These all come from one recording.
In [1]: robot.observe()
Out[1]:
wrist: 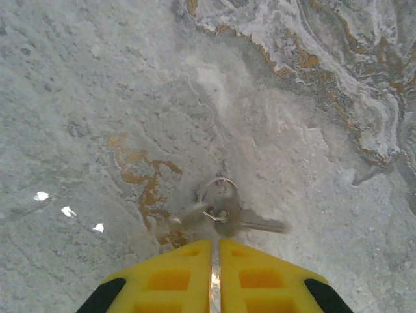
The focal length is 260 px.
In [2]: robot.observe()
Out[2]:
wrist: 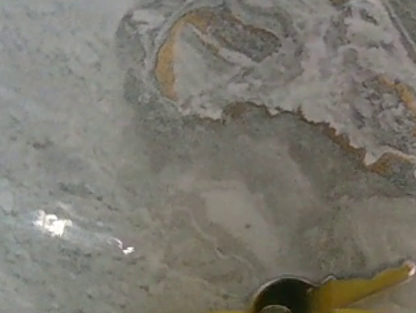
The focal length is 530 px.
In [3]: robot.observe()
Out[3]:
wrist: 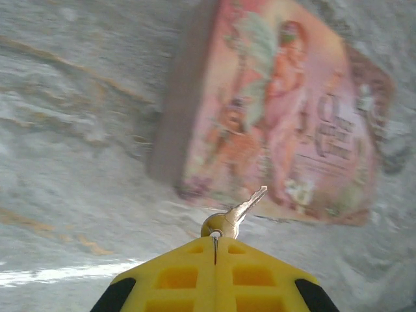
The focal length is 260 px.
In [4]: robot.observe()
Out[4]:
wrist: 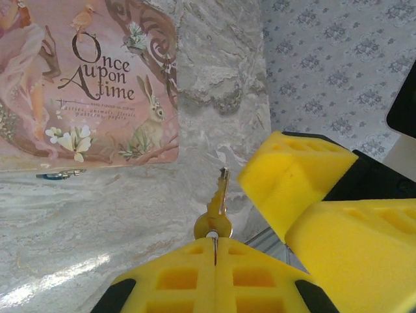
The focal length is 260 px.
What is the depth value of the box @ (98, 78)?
Estimated at 23.8 cm.
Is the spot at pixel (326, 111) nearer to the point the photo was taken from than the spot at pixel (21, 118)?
no
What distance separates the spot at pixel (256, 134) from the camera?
Maybe 62.6 cm.
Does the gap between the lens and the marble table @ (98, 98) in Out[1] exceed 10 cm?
no
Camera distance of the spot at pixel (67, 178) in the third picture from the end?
The depth is 9.1 cm.
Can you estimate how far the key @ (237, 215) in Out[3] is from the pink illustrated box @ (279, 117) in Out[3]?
roughly 12.5 cm
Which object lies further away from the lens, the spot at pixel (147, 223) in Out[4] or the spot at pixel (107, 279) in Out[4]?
The spot at pixel (147, 223) in Out[4] sits farther back.
